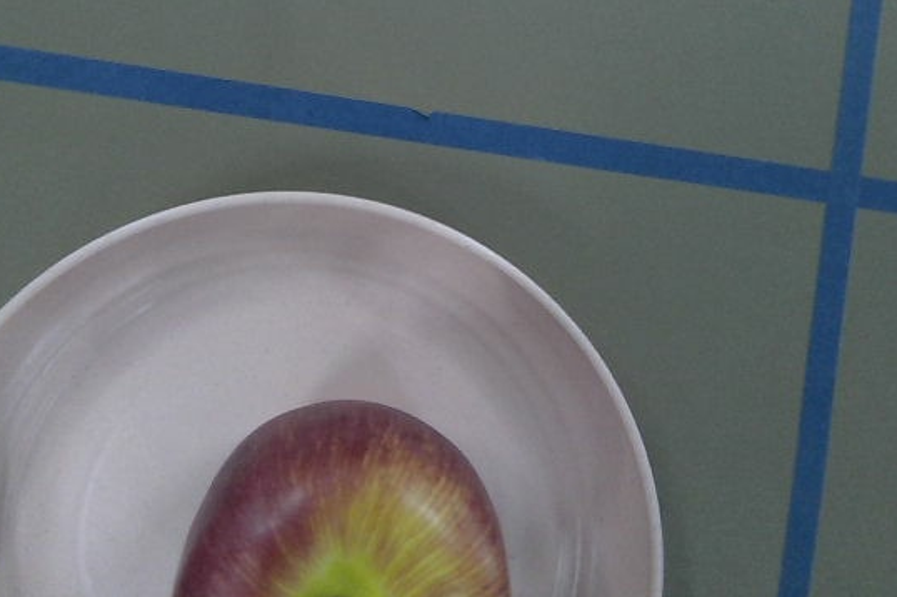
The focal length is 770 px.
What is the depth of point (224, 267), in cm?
21.3
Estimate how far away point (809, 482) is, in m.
0.24
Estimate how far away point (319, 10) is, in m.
0.23
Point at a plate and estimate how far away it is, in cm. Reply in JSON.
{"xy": [174, 362], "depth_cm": 21.8}
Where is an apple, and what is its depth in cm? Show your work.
Position in the image: (345, 521)
Endpoints: (202, 506), (492, 506)
Span in pixels = 492 - 202 = 290 px
Real span: about 6.8 cm
Depth = focal length * real span / span in pixels = 770 * 6.8 / 290 = 18.1 cm
